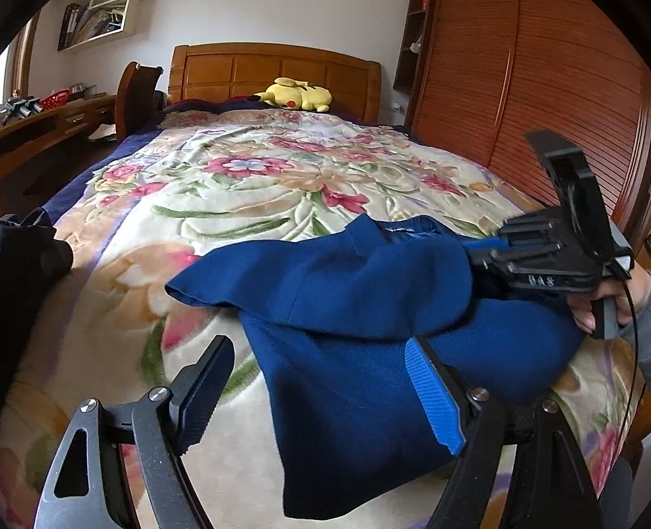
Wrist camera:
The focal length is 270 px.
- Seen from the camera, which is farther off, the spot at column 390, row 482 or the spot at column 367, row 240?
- the spot at column 367, row 240
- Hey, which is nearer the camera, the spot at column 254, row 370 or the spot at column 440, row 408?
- the spot at column 440, row 408
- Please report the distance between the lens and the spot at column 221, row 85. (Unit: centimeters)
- 129.6 cm
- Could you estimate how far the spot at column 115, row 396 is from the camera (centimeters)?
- 13.0 cm
